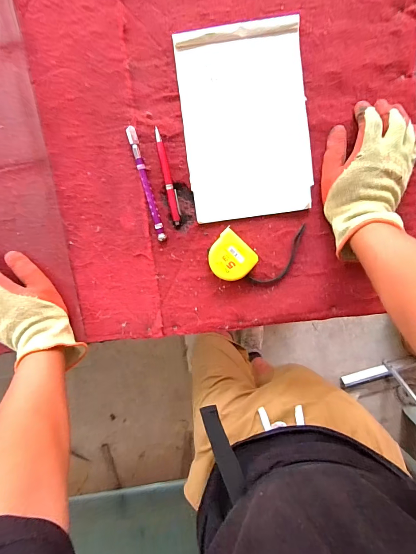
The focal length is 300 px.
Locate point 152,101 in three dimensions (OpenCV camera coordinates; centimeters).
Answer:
(-8.1, -25.9, 44.1)

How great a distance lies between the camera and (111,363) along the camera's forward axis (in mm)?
1433

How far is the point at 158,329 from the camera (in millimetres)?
496

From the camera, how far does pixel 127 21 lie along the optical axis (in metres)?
0.42

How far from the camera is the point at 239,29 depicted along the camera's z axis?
41.7 centimetres

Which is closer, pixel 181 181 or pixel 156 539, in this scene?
pixel 181 181

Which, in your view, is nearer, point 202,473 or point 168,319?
point 168,319

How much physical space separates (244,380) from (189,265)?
374mm

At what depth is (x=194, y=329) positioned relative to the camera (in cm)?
49.5

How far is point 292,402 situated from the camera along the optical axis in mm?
621

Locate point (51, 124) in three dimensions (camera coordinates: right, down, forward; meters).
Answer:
(-0.232, -0.226, 0.442)

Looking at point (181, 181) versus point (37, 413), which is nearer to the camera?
point (37, 413)

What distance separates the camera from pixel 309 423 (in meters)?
0.58

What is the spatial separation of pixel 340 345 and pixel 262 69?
1.31 meters

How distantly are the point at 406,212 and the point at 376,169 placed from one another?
5.01 inches

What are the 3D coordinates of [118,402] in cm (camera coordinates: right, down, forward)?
(-44.3, 62.0, 147.3)

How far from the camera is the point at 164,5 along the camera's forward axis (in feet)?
1.39

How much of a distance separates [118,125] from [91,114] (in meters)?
0.04

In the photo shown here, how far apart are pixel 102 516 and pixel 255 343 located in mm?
1109

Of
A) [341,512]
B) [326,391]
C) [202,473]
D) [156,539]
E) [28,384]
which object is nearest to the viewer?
[341,512]

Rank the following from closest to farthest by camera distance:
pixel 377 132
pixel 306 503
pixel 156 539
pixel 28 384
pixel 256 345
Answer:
pixel 306 503
pixel 28 384
pixel 377 132
pixel 256 345
pixel 156 539

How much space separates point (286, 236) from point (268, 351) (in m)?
1.04

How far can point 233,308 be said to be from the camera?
1.608 feet
